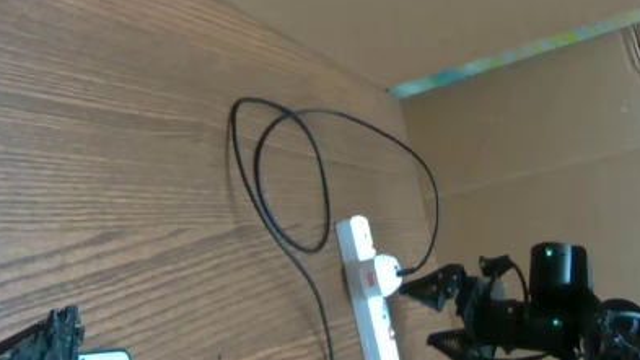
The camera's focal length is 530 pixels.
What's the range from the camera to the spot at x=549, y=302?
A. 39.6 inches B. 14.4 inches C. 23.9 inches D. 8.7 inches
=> C
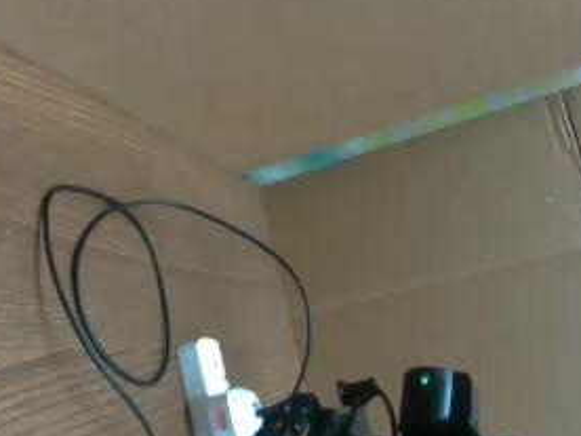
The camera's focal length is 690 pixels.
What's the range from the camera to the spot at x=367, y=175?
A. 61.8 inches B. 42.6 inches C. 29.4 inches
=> B
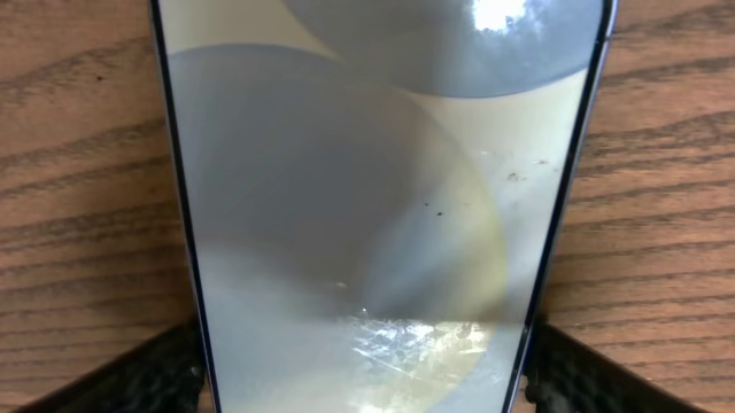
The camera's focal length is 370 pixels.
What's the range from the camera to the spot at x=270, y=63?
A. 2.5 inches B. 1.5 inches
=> A
